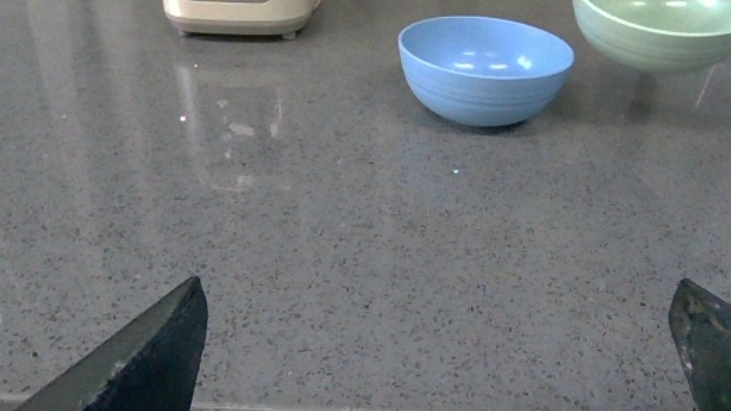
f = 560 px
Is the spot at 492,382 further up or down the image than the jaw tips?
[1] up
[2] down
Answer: 2
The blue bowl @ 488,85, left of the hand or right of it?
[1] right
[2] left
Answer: 1
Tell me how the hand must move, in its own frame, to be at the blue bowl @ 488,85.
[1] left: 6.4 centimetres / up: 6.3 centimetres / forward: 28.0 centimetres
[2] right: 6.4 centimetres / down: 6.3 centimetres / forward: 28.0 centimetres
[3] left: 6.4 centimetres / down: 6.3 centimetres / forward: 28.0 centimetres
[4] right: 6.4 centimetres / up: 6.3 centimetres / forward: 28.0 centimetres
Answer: 2
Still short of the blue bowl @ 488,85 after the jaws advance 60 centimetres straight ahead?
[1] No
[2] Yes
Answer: 1
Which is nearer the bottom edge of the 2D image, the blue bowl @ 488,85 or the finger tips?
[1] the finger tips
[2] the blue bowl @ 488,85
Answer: 1
